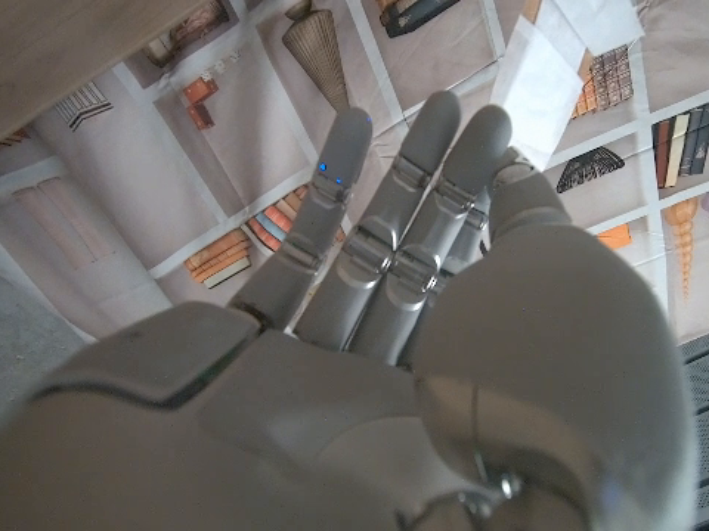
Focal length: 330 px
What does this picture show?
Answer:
A grey robotic hand is held out in front of a wrinkled backdrop printed with shelves of books and ornaments.
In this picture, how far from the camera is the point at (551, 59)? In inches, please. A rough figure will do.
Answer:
That's 5 inches.
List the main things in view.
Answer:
Robotic hand, printed shelf backdrop, white paper, wooden surface
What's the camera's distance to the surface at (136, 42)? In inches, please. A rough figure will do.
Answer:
I'd say 19 inches.
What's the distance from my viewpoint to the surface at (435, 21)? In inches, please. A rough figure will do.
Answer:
That's 18 inches.
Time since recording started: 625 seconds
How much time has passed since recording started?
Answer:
625 seconds
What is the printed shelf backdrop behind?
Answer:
It is behind the robotic hand.
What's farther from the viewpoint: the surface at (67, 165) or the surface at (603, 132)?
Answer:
The surface at (67, 165) is further.
